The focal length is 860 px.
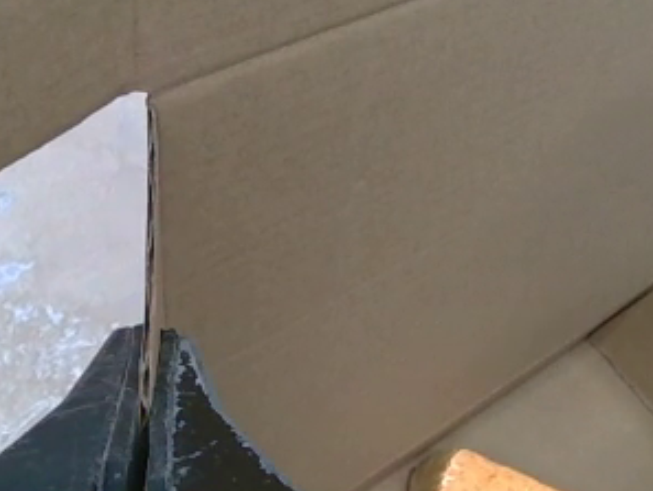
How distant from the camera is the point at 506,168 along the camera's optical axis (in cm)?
23.1

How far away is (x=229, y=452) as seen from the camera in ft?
0.30

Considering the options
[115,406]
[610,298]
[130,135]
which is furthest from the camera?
[130,135]

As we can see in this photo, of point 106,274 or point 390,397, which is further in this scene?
point 106,274

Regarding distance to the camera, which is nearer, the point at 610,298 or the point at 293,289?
the point at 293,289

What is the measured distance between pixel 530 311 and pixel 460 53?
149 millimetres

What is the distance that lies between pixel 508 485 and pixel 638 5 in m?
0.19

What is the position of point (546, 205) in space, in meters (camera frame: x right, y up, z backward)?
(0.063, 0.012, -0.262)

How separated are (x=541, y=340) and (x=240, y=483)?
0.27 metres

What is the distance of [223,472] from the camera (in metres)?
0.09

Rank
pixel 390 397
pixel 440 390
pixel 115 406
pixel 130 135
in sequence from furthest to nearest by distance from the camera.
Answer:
pixel 130 135
pixel 440 390
pixel 390 397
pixel 115 406

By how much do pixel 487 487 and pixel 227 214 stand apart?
0.22 meters

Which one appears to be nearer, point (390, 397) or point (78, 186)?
point (390, 397)

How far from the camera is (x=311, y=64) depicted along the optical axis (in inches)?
6.09

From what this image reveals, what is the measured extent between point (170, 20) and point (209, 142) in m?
0.03

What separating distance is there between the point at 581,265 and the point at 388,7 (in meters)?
0.18

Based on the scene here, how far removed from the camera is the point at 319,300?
8.21 inches

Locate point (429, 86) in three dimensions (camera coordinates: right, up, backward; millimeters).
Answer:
(21, 33, -184)

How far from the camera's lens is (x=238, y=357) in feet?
0.65

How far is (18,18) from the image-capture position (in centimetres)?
11.1

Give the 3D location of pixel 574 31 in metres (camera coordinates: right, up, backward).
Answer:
(0.058, 0.050, -0.210)

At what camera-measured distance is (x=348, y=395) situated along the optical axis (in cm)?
25.6

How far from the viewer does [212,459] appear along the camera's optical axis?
0.09 metres
